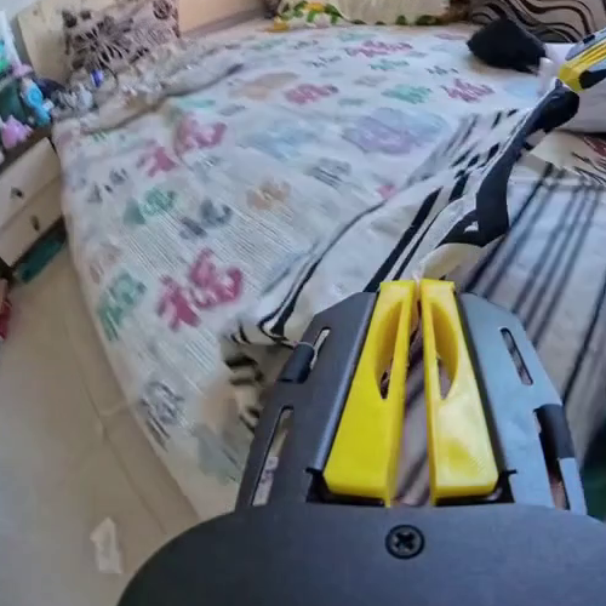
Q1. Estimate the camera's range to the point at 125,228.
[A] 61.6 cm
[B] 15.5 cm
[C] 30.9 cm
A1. A

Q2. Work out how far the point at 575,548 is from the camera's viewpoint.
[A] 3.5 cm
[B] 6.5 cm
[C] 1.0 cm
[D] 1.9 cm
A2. A

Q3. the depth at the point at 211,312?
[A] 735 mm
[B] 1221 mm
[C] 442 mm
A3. C

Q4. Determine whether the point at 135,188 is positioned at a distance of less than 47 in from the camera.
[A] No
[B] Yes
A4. B

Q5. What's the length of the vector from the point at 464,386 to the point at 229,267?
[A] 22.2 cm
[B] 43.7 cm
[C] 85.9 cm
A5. B

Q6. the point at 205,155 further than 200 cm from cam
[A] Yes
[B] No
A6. B

